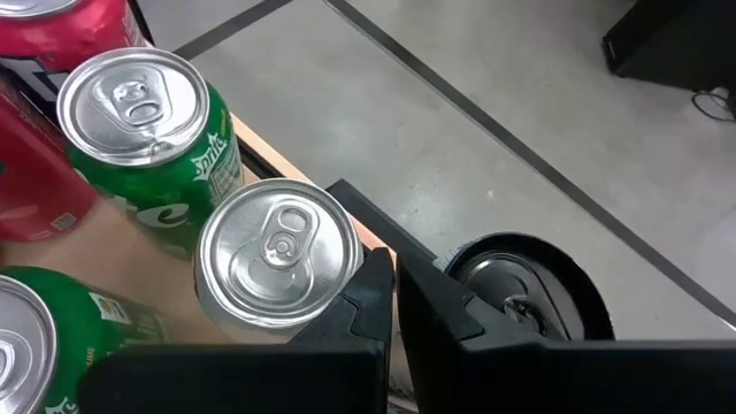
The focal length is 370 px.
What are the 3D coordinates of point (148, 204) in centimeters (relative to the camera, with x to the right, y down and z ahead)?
(-8.8, 0.0, 15.0)

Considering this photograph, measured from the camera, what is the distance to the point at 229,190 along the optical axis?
180 millimetres

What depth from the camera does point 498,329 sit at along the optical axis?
62 mm

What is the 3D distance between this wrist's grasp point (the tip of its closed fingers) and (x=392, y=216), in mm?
1256

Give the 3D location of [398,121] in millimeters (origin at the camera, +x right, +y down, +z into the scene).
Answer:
(133, -336, 1522)

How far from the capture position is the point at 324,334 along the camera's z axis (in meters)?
0.061

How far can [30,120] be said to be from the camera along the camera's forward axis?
6.89 inches

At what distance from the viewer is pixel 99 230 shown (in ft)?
0.770

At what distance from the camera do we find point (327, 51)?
5.250 ft

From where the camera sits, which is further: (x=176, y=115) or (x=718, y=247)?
(x=718, y=247)

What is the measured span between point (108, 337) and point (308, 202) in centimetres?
8.3

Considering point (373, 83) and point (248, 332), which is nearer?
point (248, 332)

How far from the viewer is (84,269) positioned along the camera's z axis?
0.737 feet

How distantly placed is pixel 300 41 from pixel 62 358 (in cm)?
166.9

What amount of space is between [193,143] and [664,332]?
177.5 cm

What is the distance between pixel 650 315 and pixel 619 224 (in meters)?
0.361

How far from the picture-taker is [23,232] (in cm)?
20.7

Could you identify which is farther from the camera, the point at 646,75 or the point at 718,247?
the point at 646,75

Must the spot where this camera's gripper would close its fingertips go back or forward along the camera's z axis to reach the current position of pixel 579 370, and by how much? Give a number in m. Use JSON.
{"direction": "back", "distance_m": 0.074}

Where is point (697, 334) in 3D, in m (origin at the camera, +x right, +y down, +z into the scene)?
(1.252, 0.492, 1.394)

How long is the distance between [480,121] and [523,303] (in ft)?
5.261

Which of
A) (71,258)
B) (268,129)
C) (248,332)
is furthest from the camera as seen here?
(268,129)

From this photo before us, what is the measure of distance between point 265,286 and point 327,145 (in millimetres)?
1326

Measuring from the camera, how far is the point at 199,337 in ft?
0.731

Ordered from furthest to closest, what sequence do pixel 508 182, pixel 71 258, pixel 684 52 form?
pixel 684 52 → pixel 508 182 → pixel 71 258

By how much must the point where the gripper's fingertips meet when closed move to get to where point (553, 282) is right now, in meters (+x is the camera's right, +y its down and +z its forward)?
(0.047, 0.005, 0.004)

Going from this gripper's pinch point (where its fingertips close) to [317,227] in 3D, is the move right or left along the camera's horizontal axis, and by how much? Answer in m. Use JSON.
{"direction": "left", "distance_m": 0.028}
